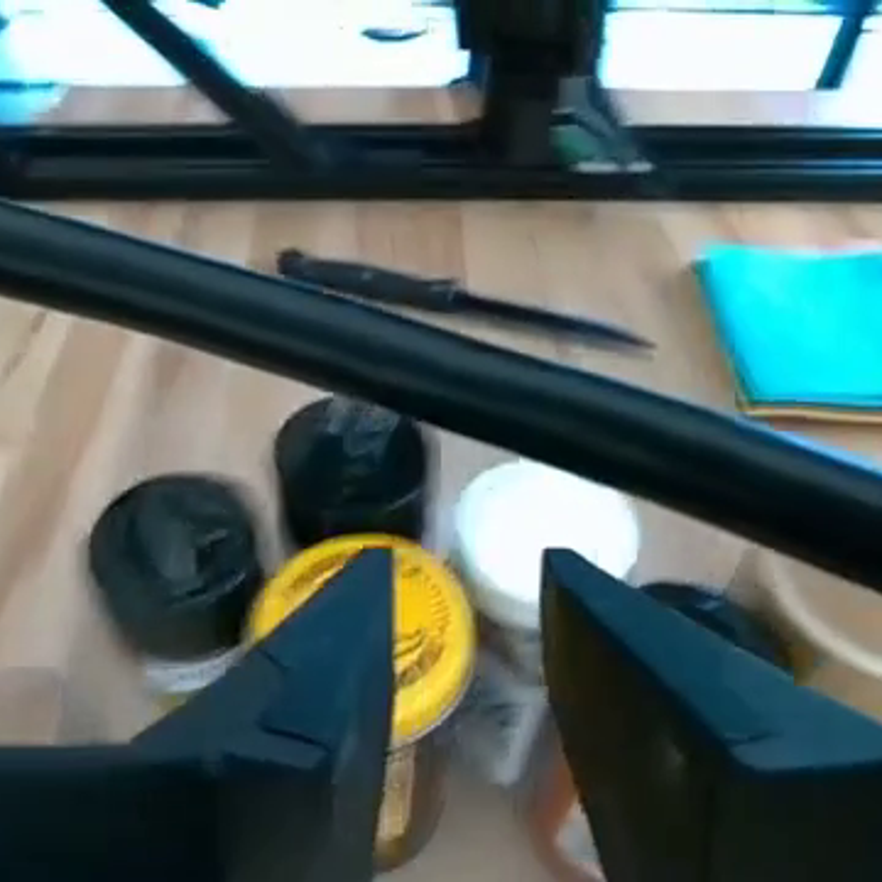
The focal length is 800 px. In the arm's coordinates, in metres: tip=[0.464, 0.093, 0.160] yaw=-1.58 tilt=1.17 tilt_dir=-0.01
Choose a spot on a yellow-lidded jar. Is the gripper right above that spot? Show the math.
Yellow-lidded jar: at (432, 643)
Going straight down, the gripper lands: below the image
Offset right in the image ≈ -0.001 m
Offset up in the image ≈ 0.029 m
Image right, in the arm's axes = (cos(yaw), sin(yaw)) = (cos(-1.58), sin(-1.58)) = (-0.009, -1.000)
Image up, in the arm's axes = (-sin(yaw), cos(yaw)) = (1.000, -0.009)
Move = offset right × image right + offset up × image up = -0.001 × (-0.009, -1.000) + 0.029 × (1.000, -0.009) = (0.029, 0.001) m
New position = tip + move = (0.464, 0.093) + (0.029, 0.001) = (0.493, 0.094) m
Length of the move = √(0.029² + 0.001²) = 0.029 m
Lined up (within 0.02 m)? 0.029 ≥ 0.02, so no
